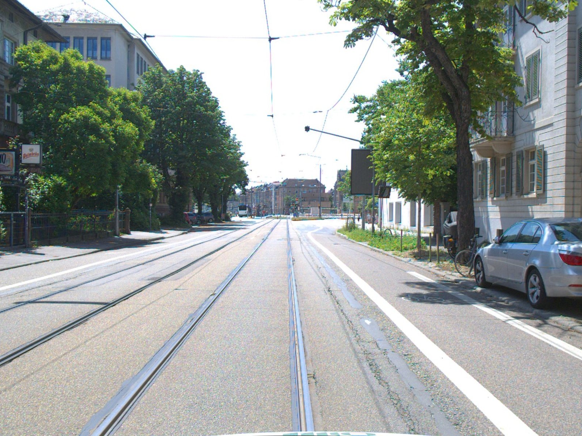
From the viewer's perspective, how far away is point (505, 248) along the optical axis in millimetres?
11338

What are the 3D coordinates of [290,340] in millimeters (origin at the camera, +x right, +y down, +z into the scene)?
(-6, 1444, 7241)

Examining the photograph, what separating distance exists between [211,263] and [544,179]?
1200cm

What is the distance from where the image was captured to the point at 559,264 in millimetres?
9185

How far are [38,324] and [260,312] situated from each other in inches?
127

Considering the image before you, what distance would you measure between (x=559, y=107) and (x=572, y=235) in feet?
36.6

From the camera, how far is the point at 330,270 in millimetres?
15968

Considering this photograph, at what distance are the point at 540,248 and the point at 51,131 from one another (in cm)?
2758

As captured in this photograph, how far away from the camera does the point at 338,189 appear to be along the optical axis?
48187 millimetres

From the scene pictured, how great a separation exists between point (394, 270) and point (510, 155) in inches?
389

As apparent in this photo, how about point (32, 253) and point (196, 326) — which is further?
point (32, 253)

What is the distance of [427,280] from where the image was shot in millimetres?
14209

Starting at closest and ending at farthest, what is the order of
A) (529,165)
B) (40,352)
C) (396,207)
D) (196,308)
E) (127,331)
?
(40,352) → (127,331) → (196,308) → (529,165) → (396,207)

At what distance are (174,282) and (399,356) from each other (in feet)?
25.2

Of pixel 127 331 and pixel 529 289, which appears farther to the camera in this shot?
pixel 529 289

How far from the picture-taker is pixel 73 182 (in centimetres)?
2967

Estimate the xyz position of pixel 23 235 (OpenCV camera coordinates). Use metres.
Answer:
(-11.19, 0.71, 24.68)

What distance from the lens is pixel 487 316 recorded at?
923 cm

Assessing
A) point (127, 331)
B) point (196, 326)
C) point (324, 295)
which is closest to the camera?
point (127, 331)

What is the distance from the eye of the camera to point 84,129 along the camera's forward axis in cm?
3023

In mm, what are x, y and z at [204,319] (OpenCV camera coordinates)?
(-1308, 1458, 8899)

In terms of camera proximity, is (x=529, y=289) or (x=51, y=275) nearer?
(x=529, y=289)

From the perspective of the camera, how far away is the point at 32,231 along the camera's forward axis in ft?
83.3
